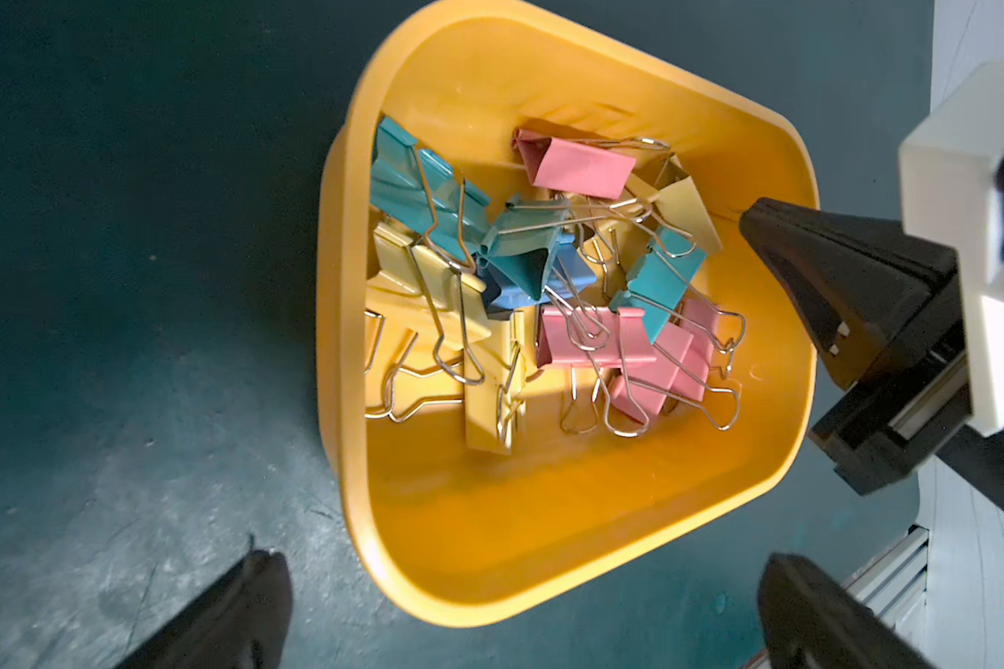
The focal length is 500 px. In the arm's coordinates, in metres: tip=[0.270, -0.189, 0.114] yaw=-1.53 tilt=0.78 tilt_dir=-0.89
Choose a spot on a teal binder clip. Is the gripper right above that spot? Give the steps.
Teal binder clip: at (416, 189)
Going straight down, the gripper lands at: (344, 446)
Gap right in the image ≈ 0.019 m
Gap up in the image ≈ 0.083 m
Image right, in the arm's axes = (cos(yaw), sin(yaw)) = (cos(-1.53), sin(-1.53)) = (0.041, -0.999)
Image up, in the arm's axes = (-sin(yaw), cos(yaw)) = (0.999, 0.041)
Move = gap right × image right + gap up × image up = 0.019 × (0.041, -0.999) + 0.083 × (0.999, 0.041) = (0.084, -0.016) m
New position = tip + move = (0.270, -0.189) + (0.084, -0.016) = (0.354, -0.205) m
Length of the move = √(0.084² + (-0.016)²) = 0.086 m
Lined up (within 0.02 m)? 0.086 ≥ 0.02, so no
